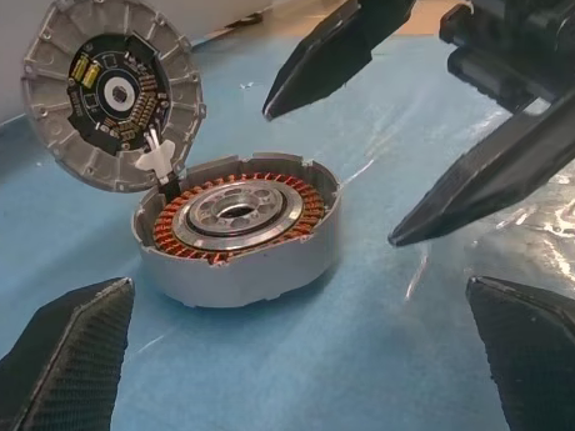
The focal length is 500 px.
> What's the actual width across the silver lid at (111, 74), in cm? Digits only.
8.6
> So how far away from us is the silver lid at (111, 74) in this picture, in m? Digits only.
0.228
